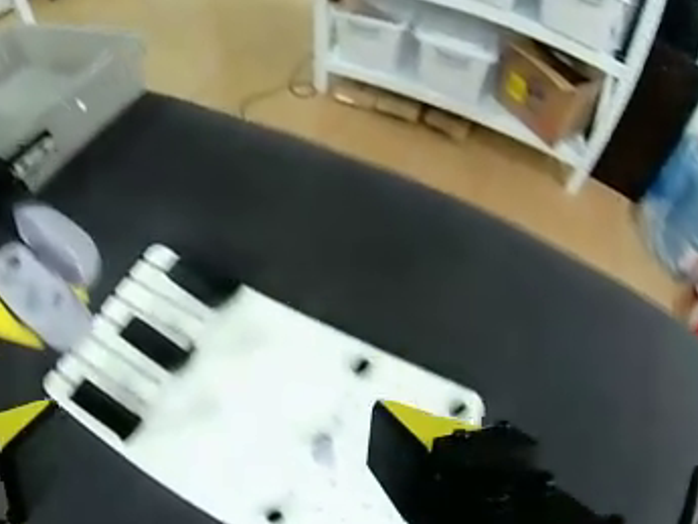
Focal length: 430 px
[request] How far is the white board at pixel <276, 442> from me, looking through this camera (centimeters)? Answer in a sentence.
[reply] In this image, the depth of the white board at pixel <276, 442> is roughly 26.6 centimeters.
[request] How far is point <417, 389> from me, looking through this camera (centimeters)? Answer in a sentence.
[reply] In this image, the depth of point <417, 389> is roughly 30.0 centimeters.
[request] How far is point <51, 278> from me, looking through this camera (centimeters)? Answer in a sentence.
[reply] In this image, the depth of point <51, 278> is roughly 13.3 centimeters.
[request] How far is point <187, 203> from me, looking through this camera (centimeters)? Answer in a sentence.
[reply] In this image, the depth of point <187, 203> is roughly 37.6 centimeters.
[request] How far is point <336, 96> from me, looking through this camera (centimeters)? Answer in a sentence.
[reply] In this image, the depth of point <336, 96> is roughly 168.4 centimeters.
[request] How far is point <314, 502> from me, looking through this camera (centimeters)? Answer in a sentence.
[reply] In this image, the depth of point <314, 502> is roughly 24.7 centimeters.
